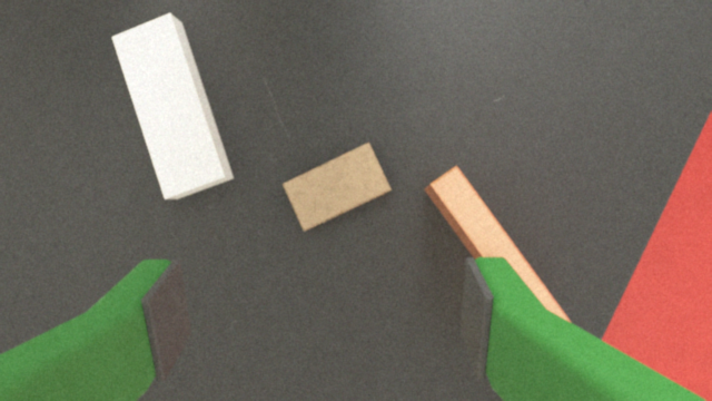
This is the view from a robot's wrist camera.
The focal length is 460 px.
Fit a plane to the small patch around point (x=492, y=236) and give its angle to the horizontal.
About 0 degrees

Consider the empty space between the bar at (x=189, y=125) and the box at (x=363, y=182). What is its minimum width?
About 30 mm

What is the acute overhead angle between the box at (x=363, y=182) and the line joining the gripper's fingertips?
About 25 degrees

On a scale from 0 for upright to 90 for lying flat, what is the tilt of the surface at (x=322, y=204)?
About 90 degrees

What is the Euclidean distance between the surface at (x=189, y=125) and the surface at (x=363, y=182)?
About 97 mm

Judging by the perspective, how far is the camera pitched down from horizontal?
About 84 degrees

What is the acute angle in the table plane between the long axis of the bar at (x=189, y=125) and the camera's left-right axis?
About 71 degrees

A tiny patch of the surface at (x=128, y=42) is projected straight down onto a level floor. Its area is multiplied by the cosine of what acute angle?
About 0 degrees

